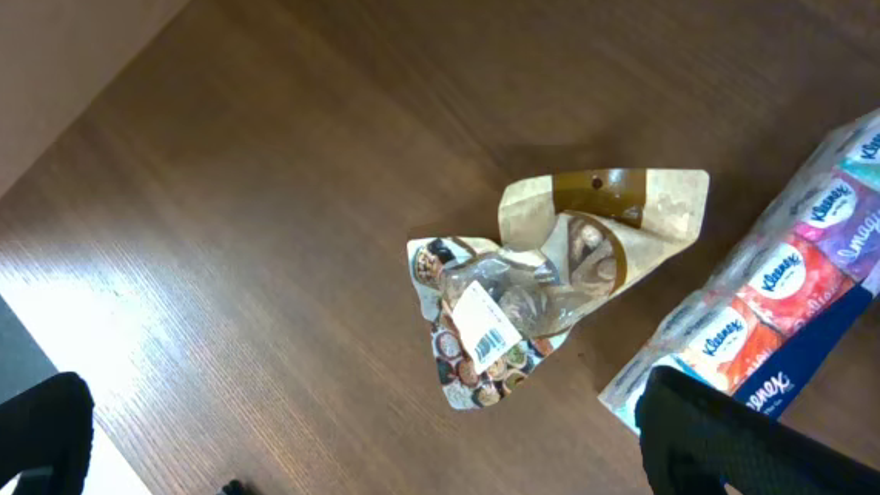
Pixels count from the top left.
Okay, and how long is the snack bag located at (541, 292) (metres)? 0.205 m.
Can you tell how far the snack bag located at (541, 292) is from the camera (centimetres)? 34.2 cm.
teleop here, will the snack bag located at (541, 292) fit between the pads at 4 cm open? Nope.
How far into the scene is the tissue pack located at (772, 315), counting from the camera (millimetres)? 309 mm.
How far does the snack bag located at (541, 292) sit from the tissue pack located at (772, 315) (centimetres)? 14.0 cm.
